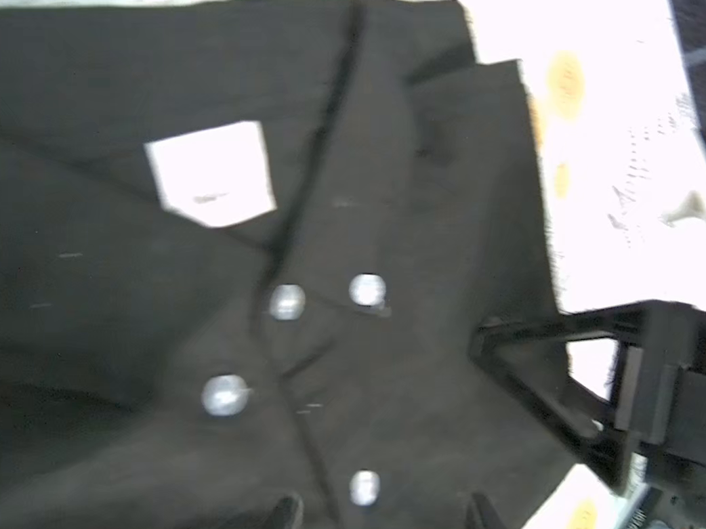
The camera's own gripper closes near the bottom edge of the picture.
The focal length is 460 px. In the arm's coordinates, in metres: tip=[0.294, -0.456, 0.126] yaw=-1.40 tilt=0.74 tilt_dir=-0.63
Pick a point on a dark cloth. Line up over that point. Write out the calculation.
Dark cloth: pixel (24, 522)
Going straight down, the gripper lands at: (263, 423)
Gap right in the image ≈ -0.064 m
Gap up in the image ≈ -0.010 m
Image right, in the arm's axes = (cos(yaw), sin(yaw)) = (cos(-1.40), sin(-1.40)) = (0.170, -0.985)
Image up, in the arm's axes = (-sin(yaw), cos(yaw)) = (0.985, 0.170)
Move = gap right * image right + gap up * image up = -0.064 * (0.170, -0.985) + (-0.010) * (0.985, 0.170) = (-0.021, 0.061) m
Goal = tip + move = (0.294, -0.456) + (-0.021, 0.061) = (0.273, -0.395) m
Distance to move = sqrt((-0.021)^2 + 0.061^2) = 0.065 m
Lined up to begin with (within 0.02 m)? 0.065 >= 0.02, so no
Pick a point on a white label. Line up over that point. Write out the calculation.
White label: pixel (209, 166)
Going straight down, the gripper lands at: (263, 423)
Gap right in the image ≈ -0.017 m
Gap up in the image ≈ 0.079 m
Image right, in the arm's axes = (cos(yaw), sin(yaw)) = (cos(-1.40), sin(-1.40)) = (0.170, -0.985)
Image up, in the arm's axes = (-sin(yaw), cos(yaw)) = (0.985, 0.170)
Move = gap right * image right + gap up * image up = -0.017 * (0.170, -0.985) + 0.079 * (0.985, 0.170) = (0.075, 0.030) m
Goal = tip + move = (0.294, -0.456) + (0.075, 0.030) = (0.369, -0.426) m
Distance to move = sqrt(0.075^2 + 0.030^2) = 0.081 m
Lined up to begin with (within 0.02 m)? 0.081 >= 0.02, so no
